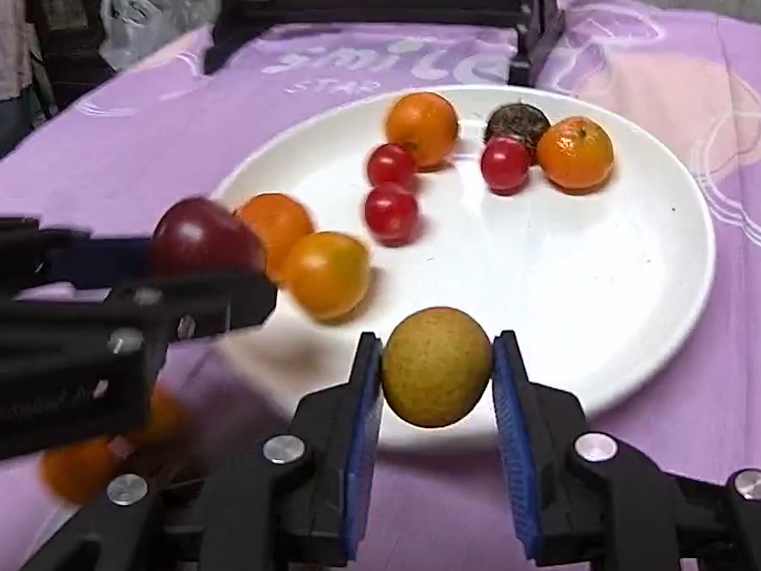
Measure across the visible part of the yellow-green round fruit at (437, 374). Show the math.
True size ≈ 2.7 cm
Endpoints: (437, 307), (437, 428)
Size in pixels = 428 - 307 = 121 px
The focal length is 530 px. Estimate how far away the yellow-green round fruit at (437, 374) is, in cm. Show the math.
Depth = focal length · true size / size in pixels = 530 · 2.7 / 121 = 11.8 cm
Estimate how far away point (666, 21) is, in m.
0.452
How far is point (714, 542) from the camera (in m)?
0.062
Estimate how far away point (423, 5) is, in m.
0.460
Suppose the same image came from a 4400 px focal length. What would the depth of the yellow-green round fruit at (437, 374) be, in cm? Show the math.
Depth = focal length · true size / size in pixels = 4400 · 2.7 / 121 = 98.2 cm
